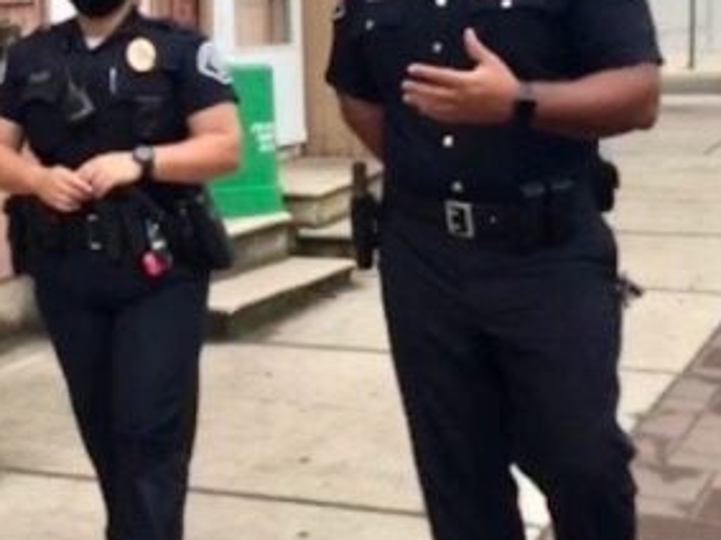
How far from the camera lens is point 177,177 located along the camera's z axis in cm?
406

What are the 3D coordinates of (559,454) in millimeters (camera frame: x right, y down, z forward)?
(386, 359, 3505)

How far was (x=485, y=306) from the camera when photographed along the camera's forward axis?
3523 millimetres

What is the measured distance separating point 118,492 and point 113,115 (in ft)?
2.88

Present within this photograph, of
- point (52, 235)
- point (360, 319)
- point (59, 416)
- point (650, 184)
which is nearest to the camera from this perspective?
point (52, 235)

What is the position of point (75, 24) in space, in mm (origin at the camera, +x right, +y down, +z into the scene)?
(-681, -586, 4191)

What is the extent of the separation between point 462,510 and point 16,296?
4209 millimetres

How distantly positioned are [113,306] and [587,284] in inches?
45.3

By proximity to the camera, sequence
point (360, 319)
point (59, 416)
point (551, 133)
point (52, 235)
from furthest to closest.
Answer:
point (360, 319) > point (59, 416) > point (52, 235) > point (551, 133)

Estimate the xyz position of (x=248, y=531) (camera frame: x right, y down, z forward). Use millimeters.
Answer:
(-325, 752, 5157)

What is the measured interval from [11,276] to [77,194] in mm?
3678

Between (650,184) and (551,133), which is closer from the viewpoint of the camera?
(551,133)

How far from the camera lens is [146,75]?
409cm

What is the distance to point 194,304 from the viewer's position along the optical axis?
13.6ft

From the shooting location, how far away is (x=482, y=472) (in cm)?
372

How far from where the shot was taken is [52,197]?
13.0 ft

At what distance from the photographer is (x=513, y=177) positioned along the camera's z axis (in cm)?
350

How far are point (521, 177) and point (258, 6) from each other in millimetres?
6895

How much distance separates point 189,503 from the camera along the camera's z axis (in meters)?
5.40

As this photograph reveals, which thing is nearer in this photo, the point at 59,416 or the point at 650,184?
the point at 59,416

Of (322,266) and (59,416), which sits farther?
(322,266)

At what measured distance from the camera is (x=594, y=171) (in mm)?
3623

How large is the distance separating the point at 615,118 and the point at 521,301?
41 cm
